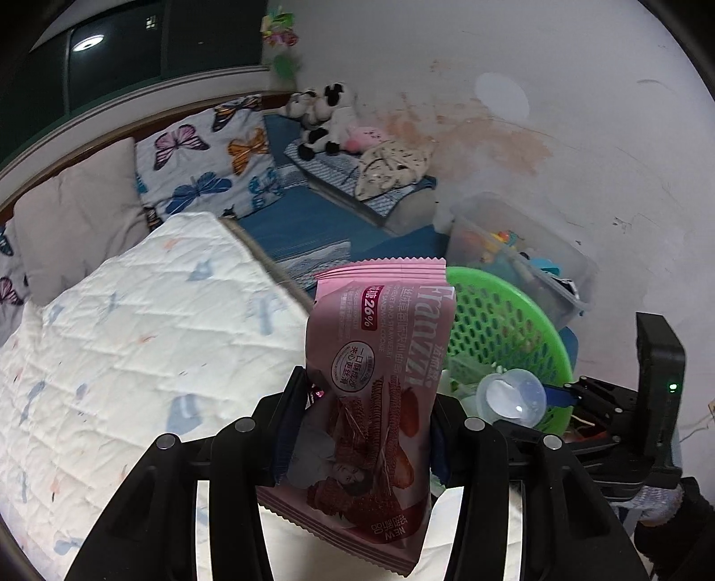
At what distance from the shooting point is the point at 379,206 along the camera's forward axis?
2.968ft

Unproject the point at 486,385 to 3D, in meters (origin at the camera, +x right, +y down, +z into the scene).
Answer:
(0.109, 0.069, 0.207)

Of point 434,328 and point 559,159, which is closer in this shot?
point 434,328

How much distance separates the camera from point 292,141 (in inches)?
43.33

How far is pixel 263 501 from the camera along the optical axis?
87 mm

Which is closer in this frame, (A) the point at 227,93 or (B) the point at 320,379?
(B) the point at 320,379

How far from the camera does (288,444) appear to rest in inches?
3.24

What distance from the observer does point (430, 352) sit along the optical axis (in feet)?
0.312

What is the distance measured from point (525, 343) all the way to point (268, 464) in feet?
1.382

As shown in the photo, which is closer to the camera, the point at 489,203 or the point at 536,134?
the point at 536,134

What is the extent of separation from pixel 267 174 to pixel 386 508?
1177mm

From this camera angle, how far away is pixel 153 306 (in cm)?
27.7

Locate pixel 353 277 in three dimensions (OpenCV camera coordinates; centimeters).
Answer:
(-0.1, -1.1, 12.0)

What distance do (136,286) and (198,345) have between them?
0.536 feet

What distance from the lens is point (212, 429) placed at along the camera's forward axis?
0.198m

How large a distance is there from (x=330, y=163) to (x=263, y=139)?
307mm

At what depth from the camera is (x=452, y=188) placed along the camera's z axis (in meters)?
0.924

